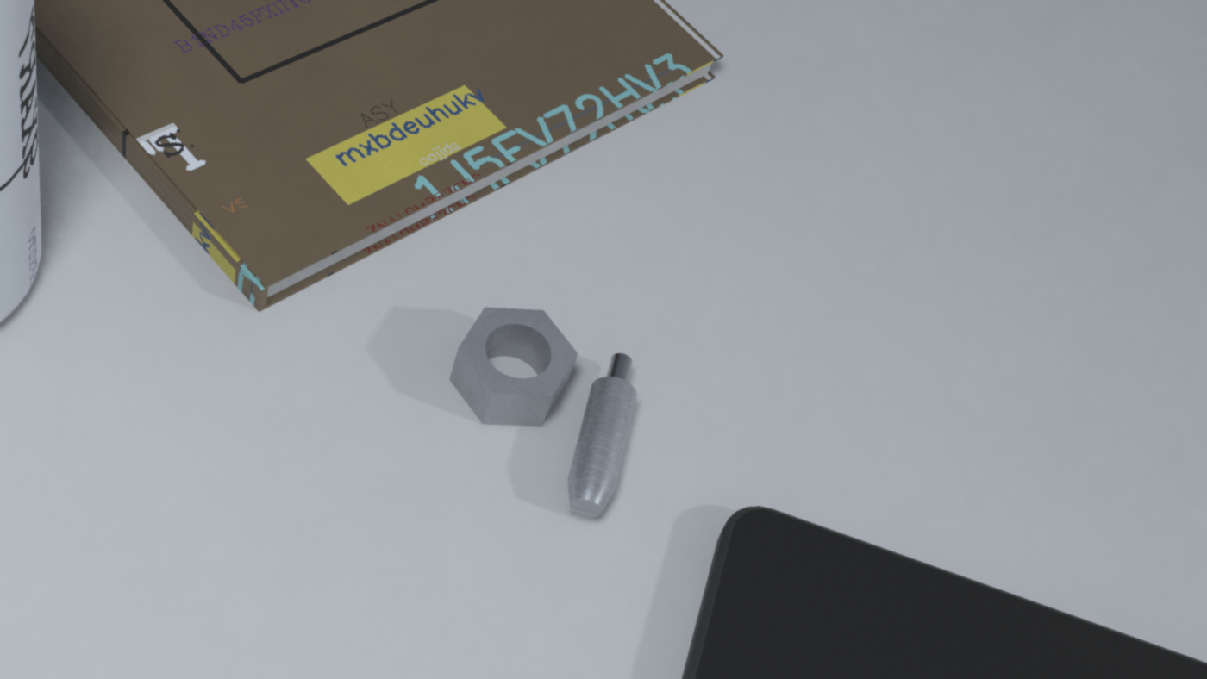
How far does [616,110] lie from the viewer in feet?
1.614

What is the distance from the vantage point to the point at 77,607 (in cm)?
37.8

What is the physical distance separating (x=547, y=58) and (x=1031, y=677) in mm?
213

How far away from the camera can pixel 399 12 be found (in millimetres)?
494

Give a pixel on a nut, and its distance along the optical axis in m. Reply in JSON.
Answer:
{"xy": [520, 343], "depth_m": 0.439}

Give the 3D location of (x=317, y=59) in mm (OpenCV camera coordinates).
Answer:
(-77, -75, 476)

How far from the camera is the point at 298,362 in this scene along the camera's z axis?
1.406ft

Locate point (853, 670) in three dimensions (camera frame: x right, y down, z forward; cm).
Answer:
(5.7, 7.5, 40.3)

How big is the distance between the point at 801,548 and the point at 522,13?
181 mm

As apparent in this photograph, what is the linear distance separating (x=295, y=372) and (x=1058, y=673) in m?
0.194

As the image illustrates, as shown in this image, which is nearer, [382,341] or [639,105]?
[382,341]

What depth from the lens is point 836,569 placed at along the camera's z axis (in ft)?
1.373

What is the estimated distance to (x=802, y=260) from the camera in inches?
19.16

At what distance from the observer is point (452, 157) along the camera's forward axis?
466mm

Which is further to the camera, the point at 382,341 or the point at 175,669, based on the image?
the point at 382,341

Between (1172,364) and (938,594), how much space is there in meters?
0.121

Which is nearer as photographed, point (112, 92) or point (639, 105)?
point (112, 92)

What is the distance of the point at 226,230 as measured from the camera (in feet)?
1.427
